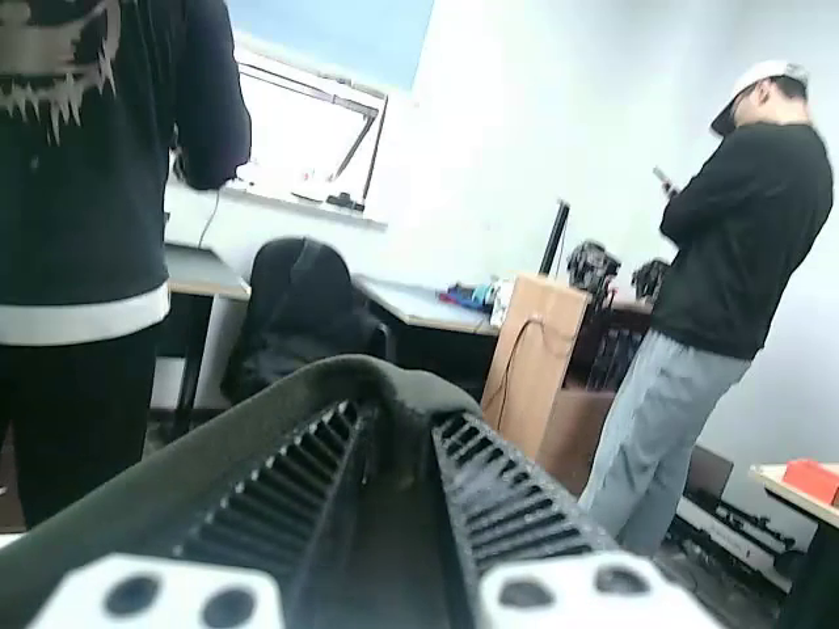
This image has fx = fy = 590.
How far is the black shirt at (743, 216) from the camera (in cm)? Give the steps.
Physical size ≈ 60.0 cm
Opposite edges: (681, 342), (790, 124)
Apparent size = √((790 − 681)² + (342 − 124)²) = 244 px
Depth = focal length × physical size / apparent size = 590 × 60.0 / 244 = 145.1 cm
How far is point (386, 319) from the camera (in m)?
2.224
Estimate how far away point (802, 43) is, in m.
2.515
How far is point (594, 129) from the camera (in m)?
2.794
